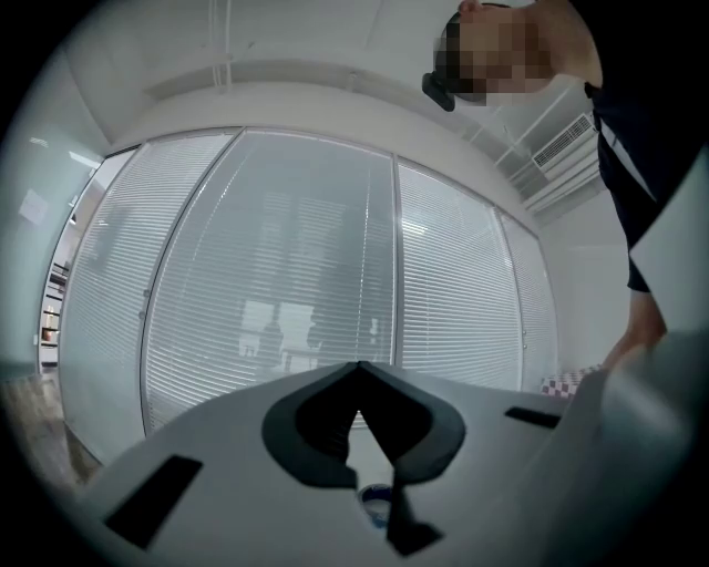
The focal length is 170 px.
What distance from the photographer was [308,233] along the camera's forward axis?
68.6cm

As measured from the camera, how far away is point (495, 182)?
1.411m

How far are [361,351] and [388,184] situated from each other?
0.903m

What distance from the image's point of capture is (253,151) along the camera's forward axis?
2.376ft

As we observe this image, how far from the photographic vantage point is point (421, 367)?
0.656 meters

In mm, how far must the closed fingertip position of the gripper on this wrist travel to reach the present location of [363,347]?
550

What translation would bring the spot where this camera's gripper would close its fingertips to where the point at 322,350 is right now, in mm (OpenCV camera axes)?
(-131, 199, 470)

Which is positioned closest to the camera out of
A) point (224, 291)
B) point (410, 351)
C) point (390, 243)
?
point (224, 291)

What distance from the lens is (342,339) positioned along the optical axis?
0.611 metres

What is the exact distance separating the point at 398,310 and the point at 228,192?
3.198 feet

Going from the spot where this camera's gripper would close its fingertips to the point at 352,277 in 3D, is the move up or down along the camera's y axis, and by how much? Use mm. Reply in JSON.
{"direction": "up", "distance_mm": 72}

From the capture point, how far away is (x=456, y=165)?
1.203 m

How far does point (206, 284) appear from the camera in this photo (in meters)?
0.519

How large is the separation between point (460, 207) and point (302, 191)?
105.4cm

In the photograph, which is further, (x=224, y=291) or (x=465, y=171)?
(x=465, y=171)

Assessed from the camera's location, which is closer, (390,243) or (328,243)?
(328,243)

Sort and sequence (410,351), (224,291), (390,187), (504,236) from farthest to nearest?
(504,236)
(390,187)
(410,351)
(224,291)

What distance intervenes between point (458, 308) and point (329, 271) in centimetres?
67.6

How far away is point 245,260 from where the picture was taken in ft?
1.921

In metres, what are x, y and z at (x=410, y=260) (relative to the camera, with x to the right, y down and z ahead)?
(0.260, -0.103, 0.780)

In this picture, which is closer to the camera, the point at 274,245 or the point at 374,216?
the point at 274,245

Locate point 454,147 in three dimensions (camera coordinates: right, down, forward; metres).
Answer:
(1.044, -1.431, 1.333)

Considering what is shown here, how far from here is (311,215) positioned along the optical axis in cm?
71.1

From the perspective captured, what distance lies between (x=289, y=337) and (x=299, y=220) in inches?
19.15

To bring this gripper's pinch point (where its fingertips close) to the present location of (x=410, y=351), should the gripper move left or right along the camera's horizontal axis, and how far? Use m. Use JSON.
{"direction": "right", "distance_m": 0.222}

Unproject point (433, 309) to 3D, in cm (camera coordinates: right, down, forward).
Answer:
(36.7, 13.1, 74.6)

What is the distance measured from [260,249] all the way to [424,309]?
75.7 cm
